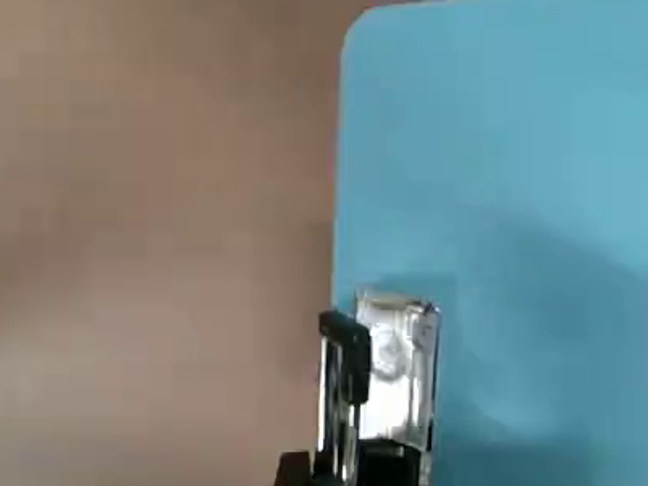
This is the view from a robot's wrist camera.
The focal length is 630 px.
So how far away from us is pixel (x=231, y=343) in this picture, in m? ~0.269 meters.
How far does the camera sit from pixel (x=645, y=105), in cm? ~13.5 centimeters.
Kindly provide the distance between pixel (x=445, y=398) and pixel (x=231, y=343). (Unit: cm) ~14.1 centimeters.
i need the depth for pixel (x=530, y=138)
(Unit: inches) ~5.6 inches.
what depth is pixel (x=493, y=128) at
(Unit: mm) ~144 millimeters.
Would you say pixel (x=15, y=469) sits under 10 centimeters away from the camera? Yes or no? No.
